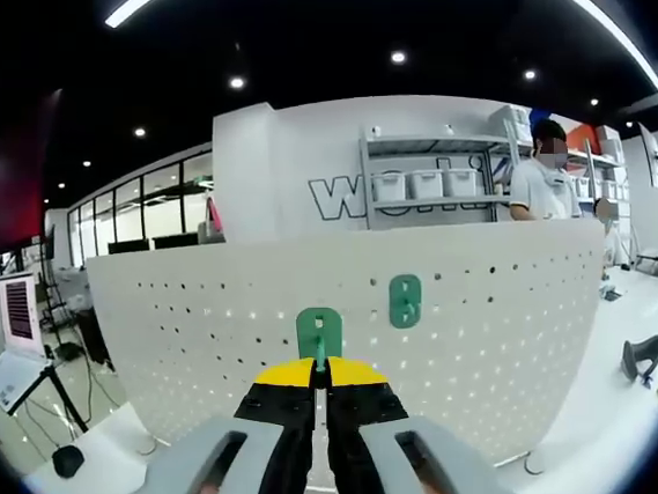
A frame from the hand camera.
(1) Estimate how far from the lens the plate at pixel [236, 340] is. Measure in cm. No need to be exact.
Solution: 21
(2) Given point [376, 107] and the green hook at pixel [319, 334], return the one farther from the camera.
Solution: point [376, 107]
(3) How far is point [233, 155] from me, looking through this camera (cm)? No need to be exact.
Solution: 242
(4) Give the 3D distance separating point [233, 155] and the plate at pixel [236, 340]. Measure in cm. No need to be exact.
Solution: 265
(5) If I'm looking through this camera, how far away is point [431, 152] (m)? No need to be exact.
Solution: 2.27
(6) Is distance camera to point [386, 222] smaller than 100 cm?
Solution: nope
